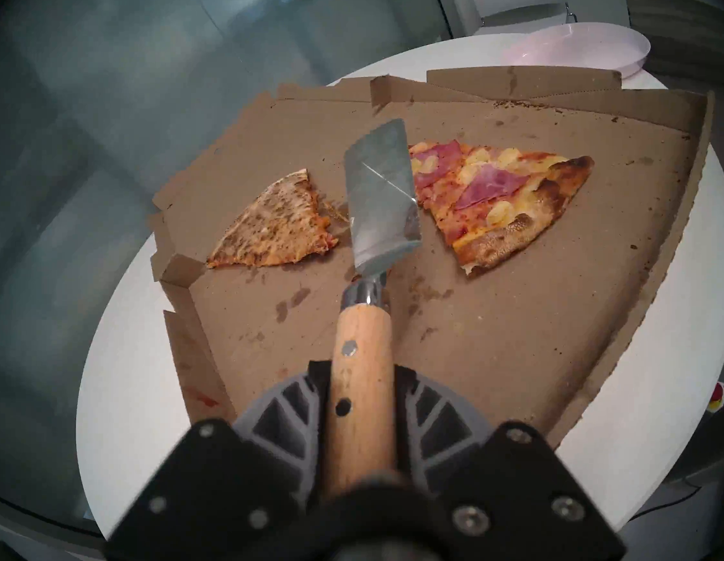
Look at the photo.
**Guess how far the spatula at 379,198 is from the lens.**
165mm

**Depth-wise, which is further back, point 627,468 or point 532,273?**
Point 532,273

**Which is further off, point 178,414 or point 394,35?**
Point 394,35

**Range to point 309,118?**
589mm

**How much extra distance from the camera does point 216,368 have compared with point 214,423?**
200mm

